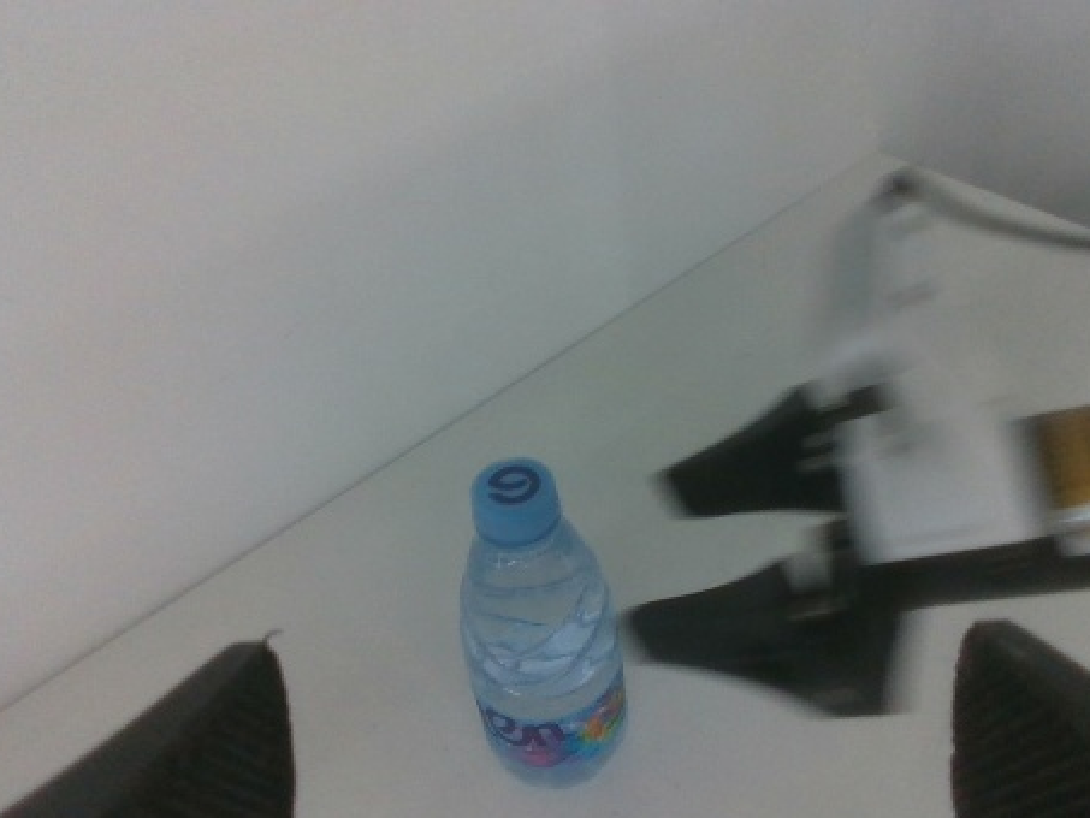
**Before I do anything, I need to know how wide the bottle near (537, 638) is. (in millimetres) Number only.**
61

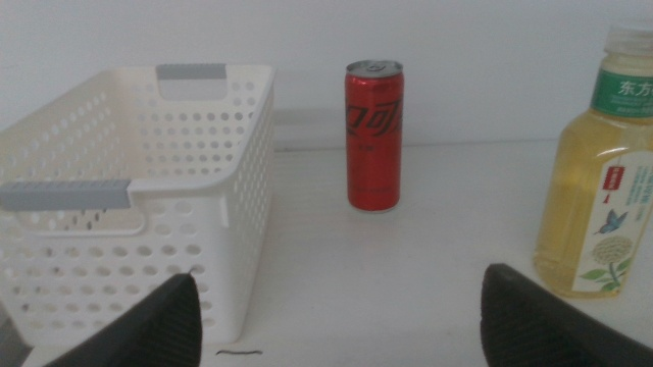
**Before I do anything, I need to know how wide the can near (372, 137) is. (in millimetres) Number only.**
53

